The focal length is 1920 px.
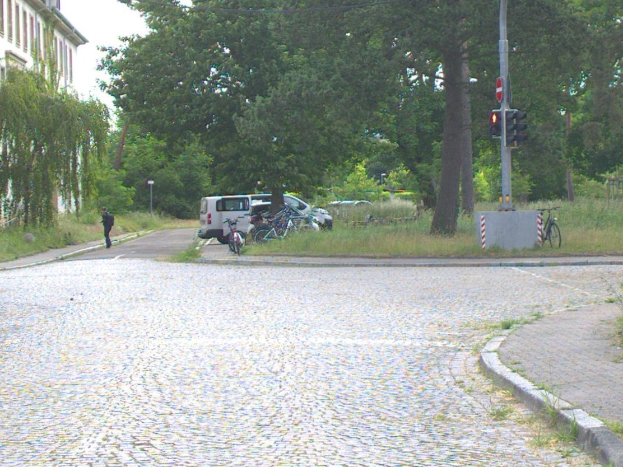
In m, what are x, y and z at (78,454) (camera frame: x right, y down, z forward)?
(-1.40, 1.32, 11.50)

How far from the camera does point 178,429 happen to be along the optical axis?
12.7 meters

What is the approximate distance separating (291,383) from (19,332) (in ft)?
26.1

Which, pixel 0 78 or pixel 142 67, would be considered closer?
pixel 142 67

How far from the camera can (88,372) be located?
1701cm

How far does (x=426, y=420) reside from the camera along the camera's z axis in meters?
13.2

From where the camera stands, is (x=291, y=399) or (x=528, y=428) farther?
(x=291, y=399)

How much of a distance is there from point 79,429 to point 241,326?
9.80 metres

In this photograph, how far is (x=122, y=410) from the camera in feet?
45.7

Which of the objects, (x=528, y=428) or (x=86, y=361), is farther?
(x=86, y=361)

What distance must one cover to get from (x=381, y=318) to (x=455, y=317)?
103 centimetres

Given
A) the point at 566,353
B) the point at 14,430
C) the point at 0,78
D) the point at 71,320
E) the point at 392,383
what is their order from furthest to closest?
the point at 0,78 → the point at 71,320 → the point at 566,353 → the point at 392,383 → the point at 14,430

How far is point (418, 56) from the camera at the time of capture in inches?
1913

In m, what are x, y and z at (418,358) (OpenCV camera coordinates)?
(1.04, 1.20, 18.57)

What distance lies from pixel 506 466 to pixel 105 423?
10.9 ft

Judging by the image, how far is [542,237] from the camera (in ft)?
149

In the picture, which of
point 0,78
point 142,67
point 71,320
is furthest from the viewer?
point 0,78

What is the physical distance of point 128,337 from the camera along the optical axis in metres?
21.6

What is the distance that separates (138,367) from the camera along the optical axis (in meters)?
17.5

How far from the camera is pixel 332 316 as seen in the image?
80.3 ft

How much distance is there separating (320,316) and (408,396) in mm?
9687

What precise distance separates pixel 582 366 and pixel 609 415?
383 cm

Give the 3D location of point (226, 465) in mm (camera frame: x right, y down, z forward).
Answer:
(-493, 1326, 11068)
